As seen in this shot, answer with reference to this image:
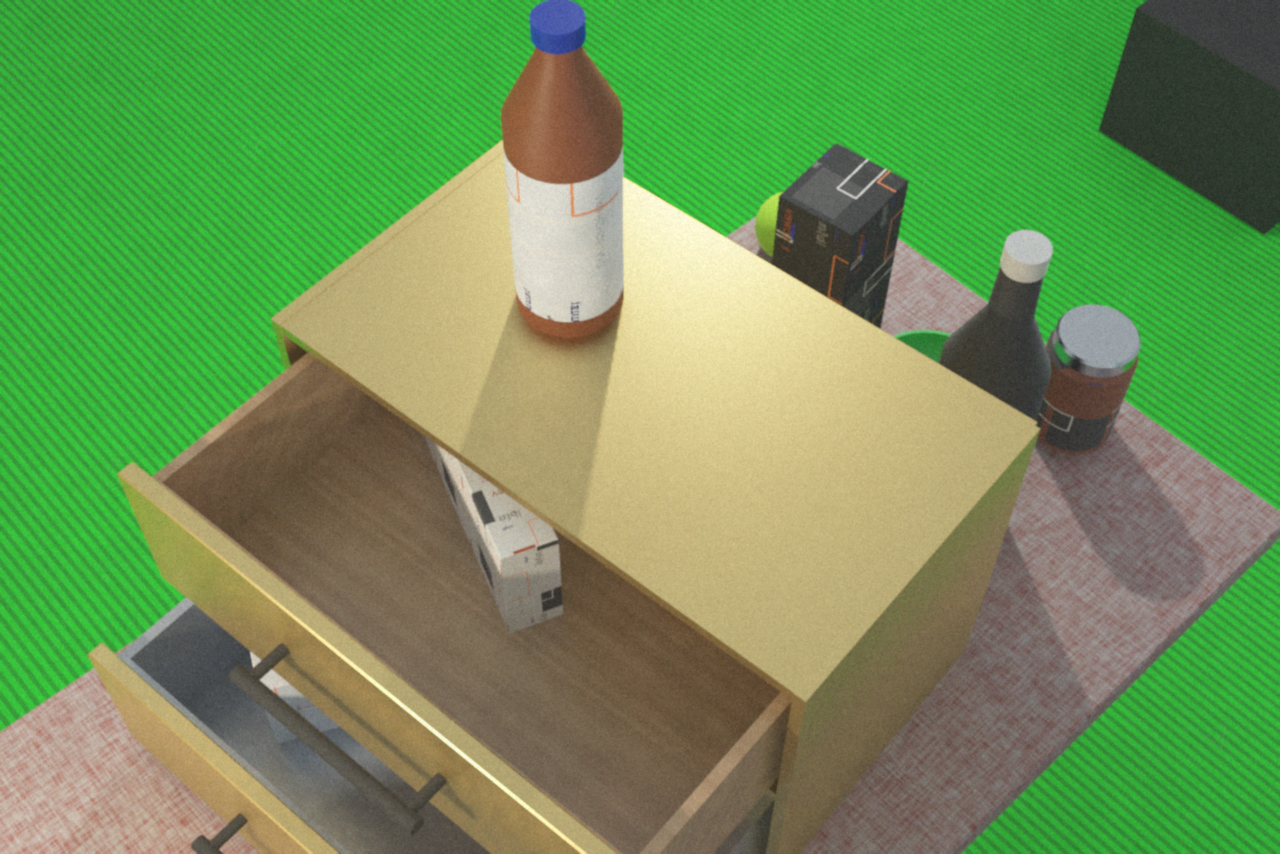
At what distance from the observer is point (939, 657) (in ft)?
3.645

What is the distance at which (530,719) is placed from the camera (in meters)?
0.989

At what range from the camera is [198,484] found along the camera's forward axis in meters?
1.012

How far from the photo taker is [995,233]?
2.308 meters

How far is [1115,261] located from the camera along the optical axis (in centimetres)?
227.5

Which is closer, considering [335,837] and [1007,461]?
[1007,461]

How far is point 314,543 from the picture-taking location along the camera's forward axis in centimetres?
106.7

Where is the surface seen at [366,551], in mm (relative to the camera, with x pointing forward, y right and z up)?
(1064, -182, -83)

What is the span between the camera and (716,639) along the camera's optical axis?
0.882 meters

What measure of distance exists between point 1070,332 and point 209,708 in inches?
27.39

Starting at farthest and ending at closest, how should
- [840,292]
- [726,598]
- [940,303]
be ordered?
[940,303], [840,292], [726,598]

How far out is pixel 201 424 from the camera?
2092mm

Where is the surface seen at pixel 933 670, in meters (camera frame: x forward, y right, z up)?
(1.119, 0.206, -0.171)

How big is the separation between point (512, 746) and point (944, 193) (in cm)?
157.2

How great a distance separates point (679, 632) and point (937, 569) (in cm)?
17.8

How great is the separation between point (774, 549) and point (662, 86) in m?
1.695

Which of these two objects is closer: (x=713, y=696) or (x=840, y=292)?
(x=713, y=696)

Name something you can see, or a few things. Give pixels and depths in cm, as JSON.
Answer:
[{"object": "bottle", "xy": [564, 180], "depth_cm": 90.3}]
